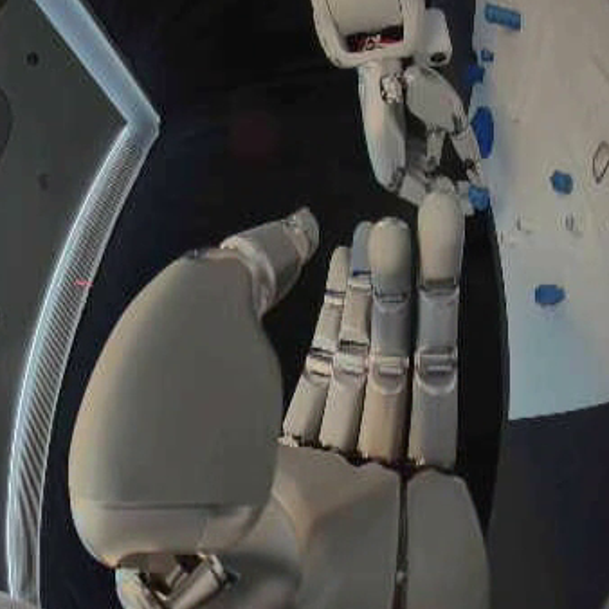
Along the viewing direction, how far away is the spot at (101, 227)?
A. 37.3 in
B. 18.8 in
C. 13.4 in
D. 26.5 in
A. 37.3 in

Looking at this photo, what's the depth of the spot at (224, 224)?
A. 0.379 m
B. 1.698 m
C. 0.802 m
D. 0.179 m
C. 0.802 m

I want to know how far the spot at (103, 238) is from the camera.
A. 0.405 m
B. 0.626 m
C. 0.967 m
C. 0.967 m

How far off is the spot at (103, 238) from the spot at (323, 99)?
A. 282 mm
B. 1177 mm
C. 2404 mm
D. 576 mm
B. 1177 mm

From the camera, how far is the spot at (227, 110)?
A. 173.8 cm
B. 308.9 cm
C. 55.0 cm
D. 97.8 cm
D. 97.8 cm

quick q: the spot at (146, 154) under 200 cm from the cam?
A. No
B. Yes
B. Yes

